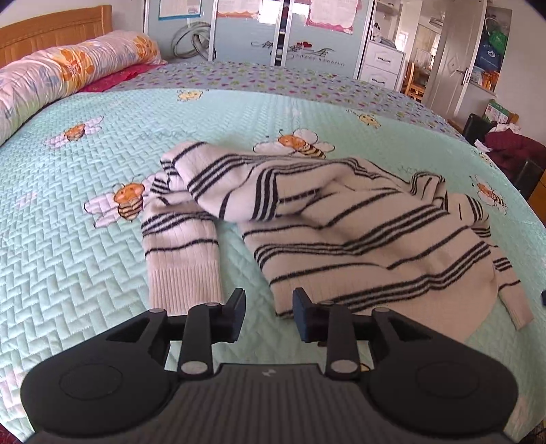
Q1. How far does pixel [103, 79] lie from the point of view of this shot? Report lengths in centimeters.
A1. 82.3

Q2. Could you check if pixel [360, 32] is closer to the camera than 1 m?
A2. Nope.

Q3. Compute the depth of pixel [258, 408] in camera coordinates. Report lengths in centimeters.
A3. 4.7

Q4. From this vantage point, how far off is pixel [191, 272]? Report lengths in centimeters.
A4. 25.1

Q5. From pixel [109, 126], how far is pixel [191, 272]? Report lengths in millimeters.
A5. 525

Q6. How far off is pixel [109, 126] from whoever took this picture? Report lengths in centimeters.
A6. 51.6

